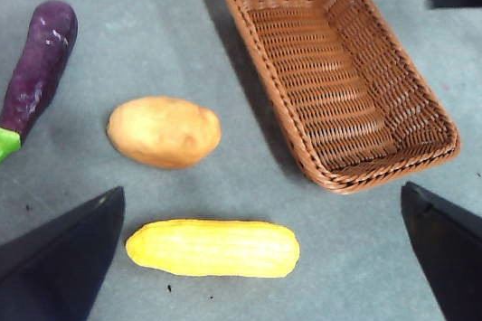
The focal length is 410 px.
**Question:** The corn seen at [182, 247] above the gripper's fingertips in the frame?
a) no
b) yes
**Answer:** a

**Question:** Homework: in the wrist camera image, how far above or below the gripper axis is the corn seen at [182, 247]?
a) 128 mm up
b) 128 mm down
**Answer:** b

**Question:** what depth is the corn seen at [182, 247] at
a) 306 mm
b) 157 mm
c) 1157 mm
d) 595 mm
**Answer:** a

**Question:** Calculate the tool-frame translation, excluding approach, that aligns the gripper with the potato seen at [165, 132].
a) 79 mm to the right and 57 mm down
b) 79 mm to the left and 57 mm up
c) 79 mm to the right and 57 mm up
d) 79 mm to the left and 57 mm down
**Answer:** d

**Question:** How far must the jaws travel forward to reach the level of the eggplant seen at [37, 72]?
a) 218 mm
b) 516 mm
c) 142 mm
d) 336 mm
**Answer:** a

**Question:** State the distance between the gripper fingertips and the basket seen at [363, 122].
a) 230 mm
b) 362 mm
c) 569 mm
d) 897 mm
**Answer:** b

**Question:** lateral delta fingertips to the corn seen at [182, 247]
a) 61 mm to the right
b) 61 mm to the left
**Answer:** b

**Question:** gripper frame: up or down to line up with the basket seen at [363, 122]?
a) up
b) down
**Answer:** b

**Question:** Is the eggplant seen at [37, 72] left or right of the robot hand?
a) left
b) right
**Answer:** a

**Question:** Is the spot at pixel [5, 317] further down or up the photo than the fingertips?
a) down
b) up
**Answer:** a

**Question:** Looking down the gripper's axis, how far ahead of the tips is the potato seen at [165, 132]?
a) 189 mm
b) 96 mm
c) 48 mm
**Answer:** a

